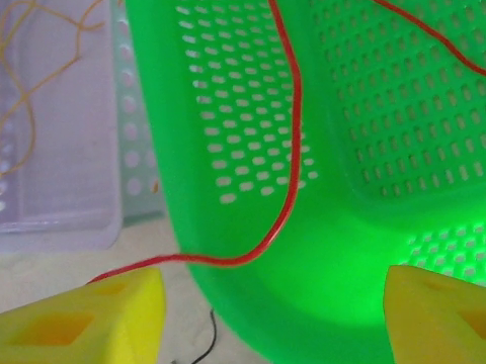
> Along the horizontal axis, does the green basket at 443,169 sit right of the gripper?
yes
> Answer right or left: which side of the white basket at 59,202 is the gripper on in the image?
right
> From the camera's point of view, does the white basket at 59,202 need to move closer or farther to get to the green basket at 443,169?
closer
